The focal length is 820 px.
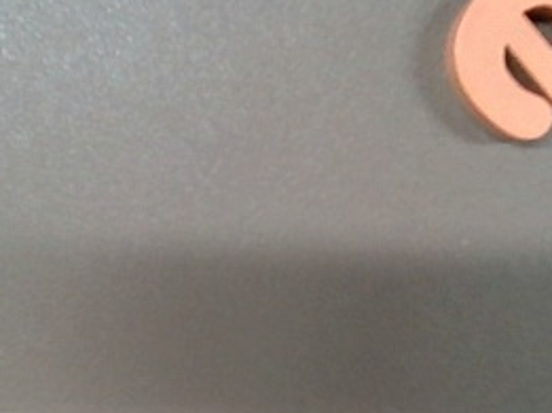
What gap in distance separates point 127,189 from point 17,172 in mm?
20

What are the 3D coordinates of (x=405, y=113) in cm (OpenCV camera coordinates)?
(2.2, -1.6, 14.6)

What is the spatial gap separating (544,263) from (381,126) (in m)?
0.04

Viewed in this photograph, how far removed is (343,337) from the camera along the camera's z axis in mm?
148

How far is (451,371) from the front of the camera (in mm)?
149

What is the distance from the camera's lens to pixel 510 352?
0.489 feet

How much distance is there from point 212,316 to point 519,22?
7.1 centimetres

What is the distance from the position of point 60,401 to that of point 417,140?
80mm

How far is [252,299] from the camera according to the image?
0.15 meters

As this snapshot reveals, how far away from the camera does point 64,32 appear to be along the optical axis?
0.14 m

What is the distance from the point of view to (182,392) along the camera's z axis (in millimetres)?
148

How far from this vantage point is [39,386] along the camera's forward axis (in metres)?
0.15

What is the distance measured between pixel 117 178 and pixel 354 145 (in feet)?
0.14

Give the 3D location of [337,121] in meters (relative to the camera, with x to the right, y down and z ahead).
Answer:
(0.011, -0.014, 0.146)

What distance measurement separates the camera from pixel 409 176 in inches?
5.78

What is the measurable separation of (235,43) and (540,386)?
0.271 feet

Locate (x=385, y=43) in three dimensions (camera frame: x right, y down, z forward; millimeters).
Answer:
(19, -28, 146)

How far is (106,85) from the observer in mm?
144
